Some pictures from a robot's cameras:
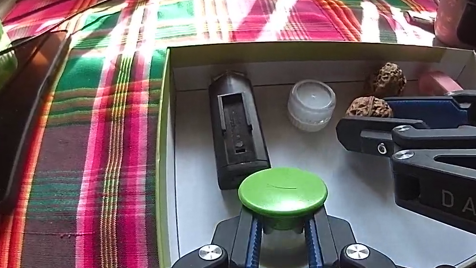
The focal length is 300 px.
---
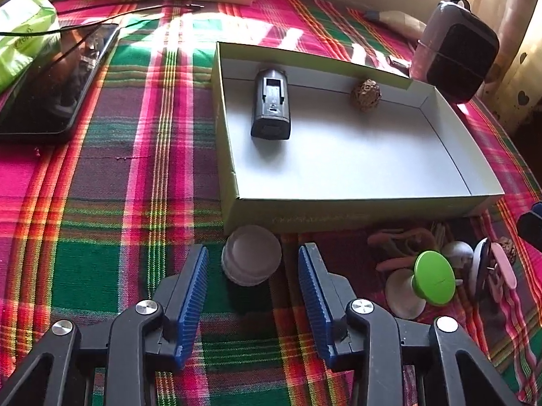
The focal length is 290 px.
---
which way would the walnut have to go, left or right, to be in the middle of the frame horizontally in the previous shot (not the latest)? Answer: left
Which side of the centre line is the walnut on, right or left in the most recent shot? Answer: right
